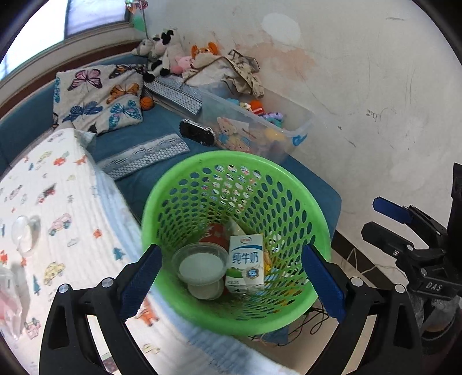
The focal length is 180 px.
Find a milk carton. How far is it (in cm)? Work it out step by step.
Position in the image: (245, 264)
Edge pixels: (227, 264), (264, 264)
Size in the image = 264 - 227 = 37 px
Actual size ≈ 6.3 cm
Distance = focal length · actual size / size in the image = 180 · 6.3 / 37 = 30.6 cm
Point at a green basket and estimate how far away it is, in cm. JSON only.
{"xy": [288, 184], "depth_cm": 29.7}
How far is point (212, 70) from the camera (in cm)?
71.2
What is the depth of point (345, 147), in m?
0.642
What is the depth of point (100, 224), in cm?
18.3
